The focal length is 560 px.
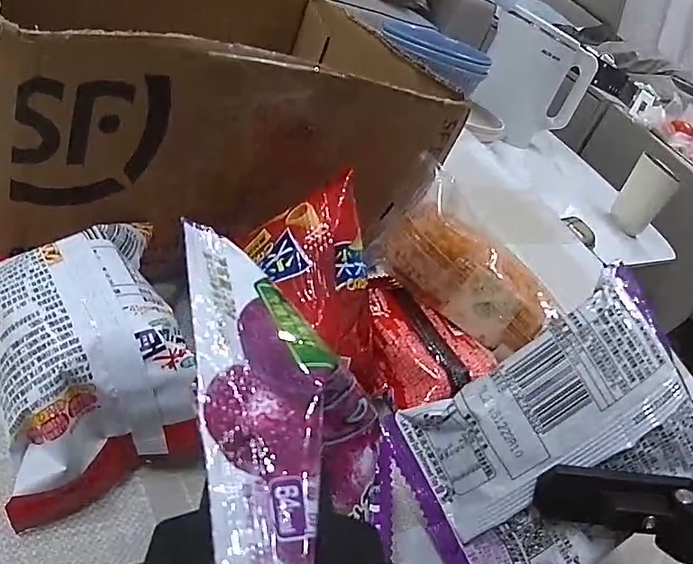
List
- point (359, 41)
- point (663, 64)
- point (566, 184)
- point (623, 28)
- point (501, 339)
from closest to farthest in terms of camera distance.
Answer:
point (501, 339) → point (359, 41) → point (566, 184) → point (663, 64) → point (623, 28)

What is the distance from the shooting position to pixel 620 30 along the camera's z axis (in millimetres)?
4298

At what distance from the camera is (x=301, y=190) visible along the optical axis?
30.2 centimetres

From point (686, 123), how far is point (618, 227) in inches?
35.66

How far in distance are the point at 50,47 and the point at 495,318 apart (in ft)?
0.888

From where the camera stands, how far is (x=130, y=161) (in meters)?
0.241

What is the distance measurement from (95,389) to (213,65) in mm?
143

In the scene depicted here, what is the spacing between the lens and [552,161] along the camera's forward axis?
1387mm

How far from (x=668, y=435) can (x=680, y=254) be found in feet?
6.184

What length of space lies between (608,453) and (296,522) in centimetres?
12.2

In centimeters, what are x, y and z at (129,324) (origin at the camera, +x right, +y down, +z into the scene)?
(-8.1, 1.5, 19.8)

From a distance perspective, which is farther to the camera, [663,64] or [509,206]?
[663,64]

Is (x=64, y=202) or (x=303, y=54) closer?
(x=64, y=202)

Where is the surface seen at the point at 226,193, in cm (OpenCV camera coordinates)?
(-6.0, -4.6, 28.0)

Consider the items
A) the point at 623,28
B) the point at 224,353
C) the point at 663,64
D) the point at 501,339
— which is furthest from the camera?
the point at 623,28

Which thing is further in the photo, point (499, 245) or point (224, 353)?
point (499, 245)

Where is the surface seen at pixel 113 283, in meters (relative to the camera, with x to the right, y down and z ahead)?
(-0.090, 0.000, 0.207)

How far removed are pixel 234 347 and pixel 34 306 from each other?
12.3cm

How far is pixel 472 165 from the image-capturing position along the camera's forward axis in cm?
64.3

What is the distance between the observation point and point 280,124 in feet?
0.869

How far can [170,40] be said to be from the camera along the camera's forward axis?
21.0 centimetres

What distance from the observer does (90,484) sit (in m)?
0.191

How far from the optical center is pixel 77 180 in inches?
9.19
